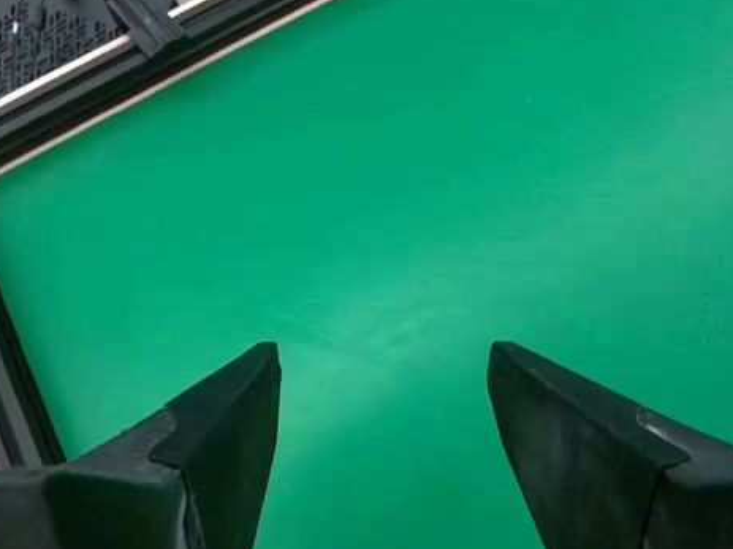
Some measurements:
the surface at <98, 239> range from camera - 10.7 in
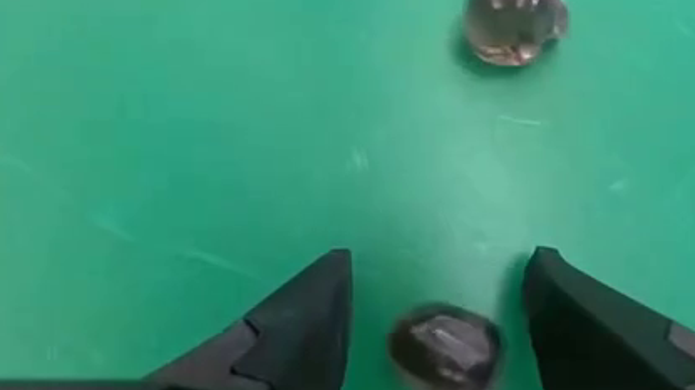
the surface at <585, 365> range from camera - 3.0 in
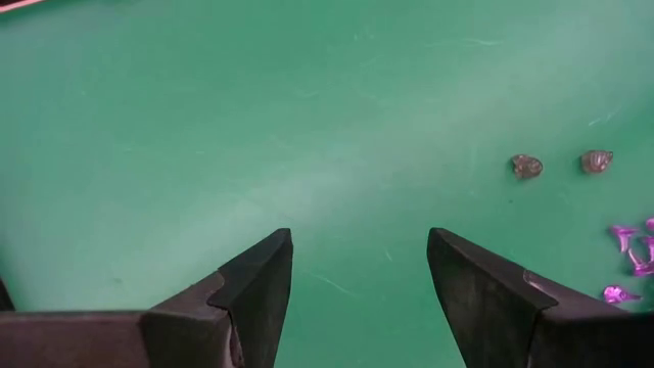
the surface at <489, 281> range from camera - 2.8 in
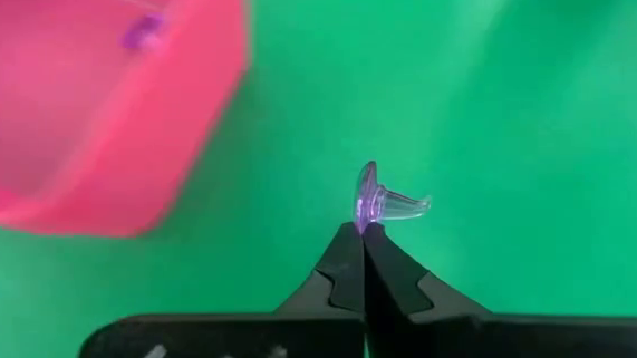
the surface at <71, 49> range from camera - 6.8 in
